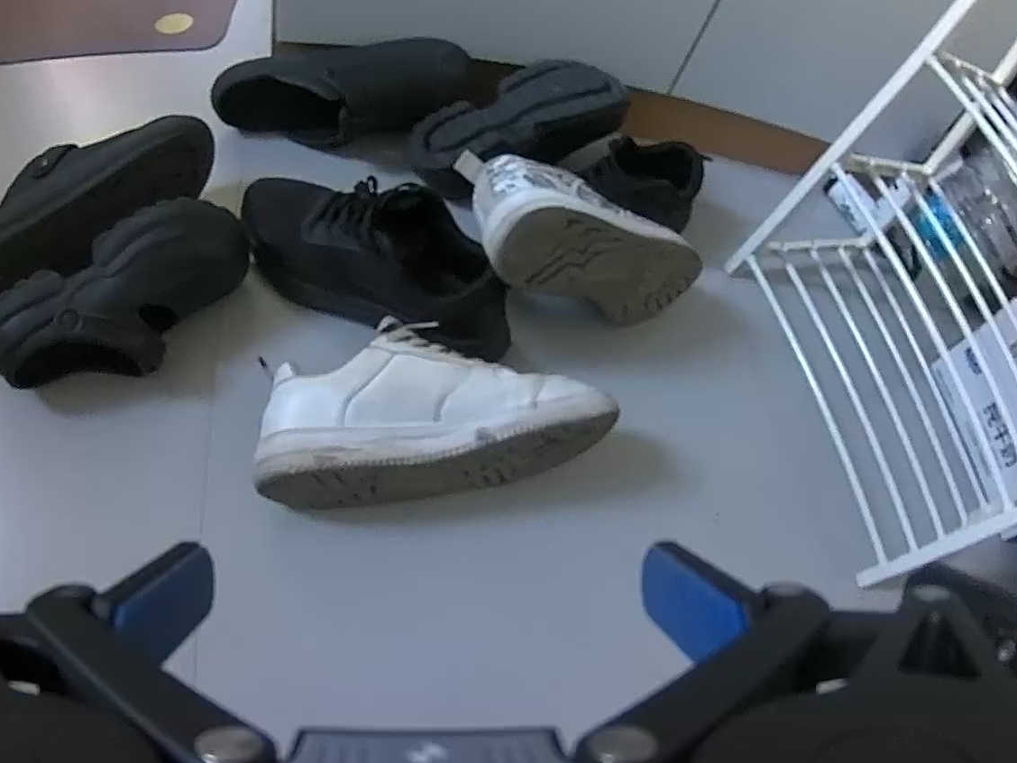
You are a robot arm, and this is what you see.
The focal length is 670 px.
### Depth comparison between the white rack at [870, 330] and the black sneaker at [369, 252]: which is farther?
The white rack.

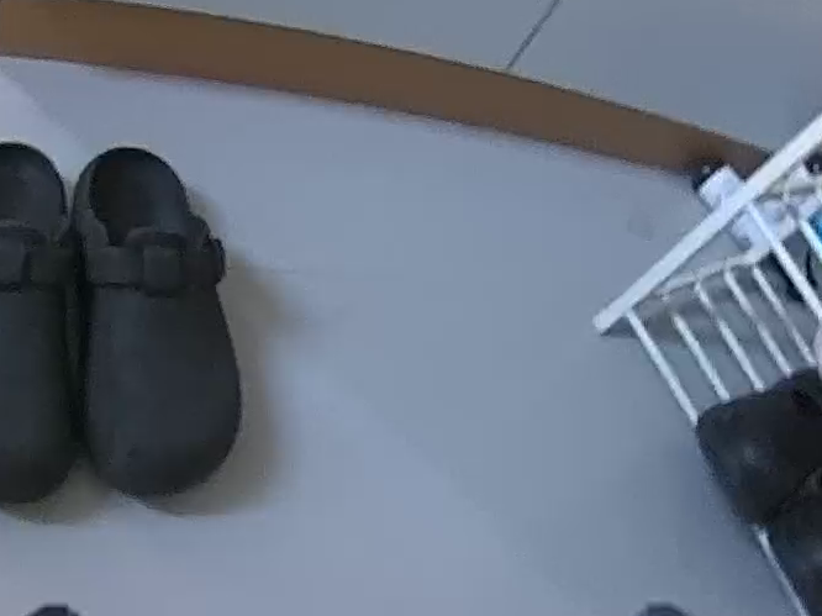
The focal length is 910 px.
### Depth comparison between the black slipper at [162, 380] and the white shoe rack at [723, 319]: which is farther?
The white shoe rack.

